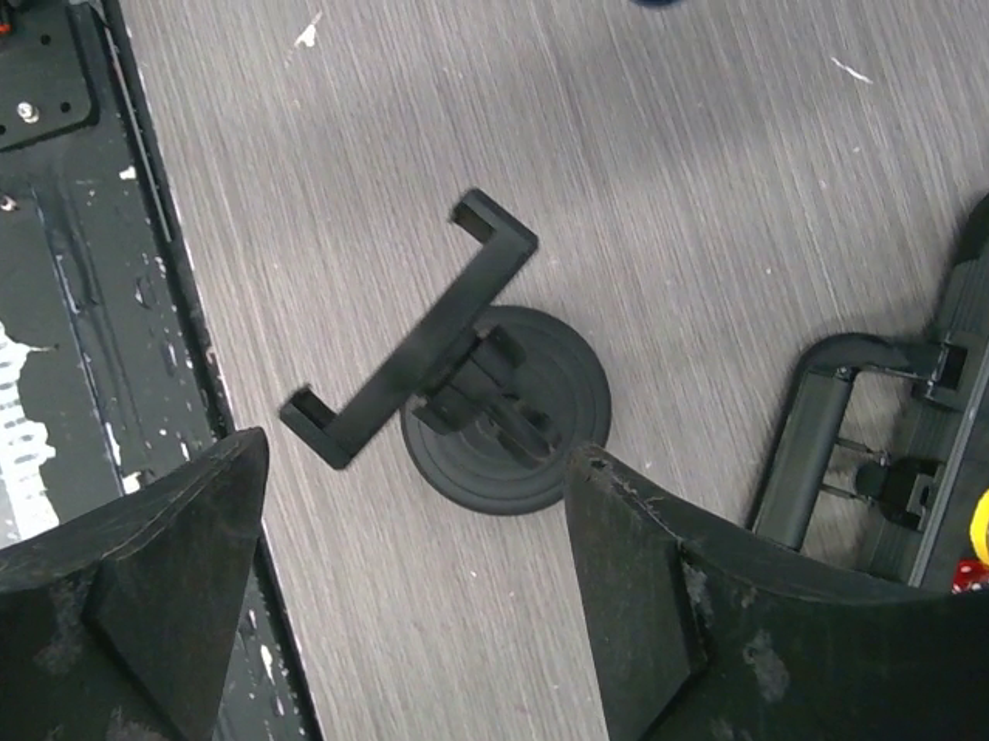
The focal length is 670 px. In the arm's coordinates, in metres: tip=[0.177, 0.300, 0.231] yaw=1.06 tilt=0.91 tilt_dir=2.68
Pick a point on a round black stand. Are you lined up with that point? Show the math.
Round black stand: at (463, 463)
Going straight down, the gripper lands at: (442, 414)
Gap right in the image ~ 0.012 m
Gap up in the image ~ -0.025 m
Image right, in the arm's axes = (cos(yaw), sin(yaw)) = (cos(1.06), sin(1.06)) = (0.489, 0.872)
Image up, in the arm's axes = (-sin(yaw), cos(yaw)) = (-0.872, 0.489)
Move = gap right * image right + gap up * image up = 0.012 * (0.489, 0.872) + (-0.025) * (-0.872, 0.489) = (0.028, -0.002) m
Goal = tip + move = (0.177, 0.300) + (0.028, -0.002) = (0.205, 0.298) m
Distance to move = sqrt(0.028**2 + (-0.002)**2) = 0.028 m
Lined up (within 0.02 m)? 0.028 >= 0.02, so no
